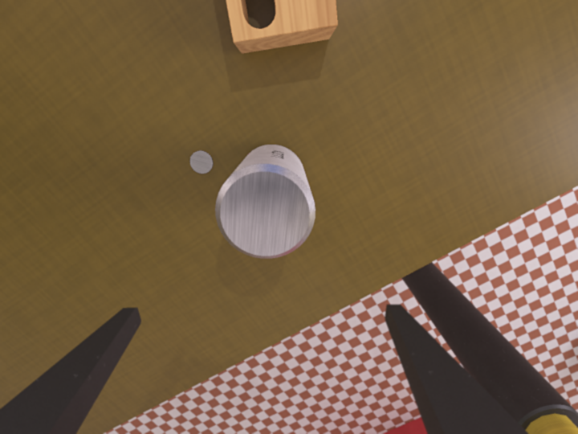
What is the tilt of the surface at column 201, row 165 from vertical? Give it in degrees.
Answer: 90 deg.
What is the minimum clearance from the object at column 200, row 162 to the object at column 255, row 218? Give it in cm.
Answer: 2.8 centimeters.
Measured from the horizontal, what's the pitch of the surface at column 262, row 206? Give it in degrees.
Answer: 0 deg.
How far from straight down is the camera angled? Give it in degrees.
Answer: 19 deg.
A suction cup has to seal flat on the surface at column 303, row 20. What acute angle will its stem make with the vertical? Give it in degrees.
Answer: 0 deg.
